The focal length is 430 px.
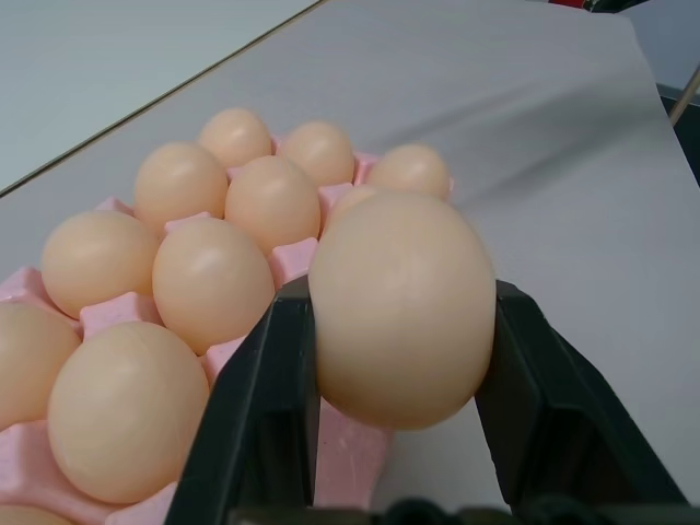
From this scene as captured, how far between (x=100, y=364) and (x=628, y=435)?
0.351 feet

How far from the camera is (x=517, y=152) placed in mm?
276

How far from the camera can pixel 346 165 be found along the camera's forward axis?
20.0cm

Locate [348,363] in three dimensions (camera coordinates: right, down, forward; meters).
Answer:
(0.000, 0.017, 0.073)

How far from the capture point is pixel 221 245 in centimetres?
13.4

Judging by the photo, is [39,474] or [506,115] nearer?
[39,474]

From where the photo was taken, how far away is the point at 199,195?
17.1 centimetres

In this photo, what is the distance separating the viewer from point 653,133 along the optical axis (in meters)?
0.299

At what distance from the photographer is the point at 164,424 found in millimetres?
101

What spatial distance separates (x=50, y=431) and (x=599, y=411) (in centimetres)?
11.6

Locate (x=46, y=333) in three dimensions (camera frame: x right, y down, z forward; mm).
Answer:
(-83, 19, 116)

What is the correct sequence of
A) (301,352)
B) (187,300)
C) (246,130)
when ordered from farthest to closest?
(246,130) > (187,300) > (301,352)

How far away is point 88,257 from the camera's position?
5.22 inches

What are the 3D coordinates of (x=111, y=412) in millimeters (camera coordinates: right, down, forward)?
(-54, 34, 97)

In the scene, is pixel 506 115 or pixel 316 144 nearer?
pixel 316 144

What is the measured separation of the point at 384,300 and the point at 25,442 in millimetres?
97

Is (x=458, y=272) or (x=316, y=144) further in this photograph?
(x=316, y=144)

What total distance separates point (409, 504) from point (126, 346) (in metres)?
0.082

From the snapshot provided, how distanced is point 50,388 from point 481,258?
11.2cm

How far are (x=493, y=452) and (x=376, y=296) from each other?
0.113ft

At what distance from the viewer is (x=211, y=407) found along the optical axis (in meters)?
0.065

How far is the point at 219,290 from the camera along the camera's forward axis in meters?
0.127

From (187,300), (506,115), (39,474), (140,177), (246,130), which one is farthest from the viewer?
(506,115)
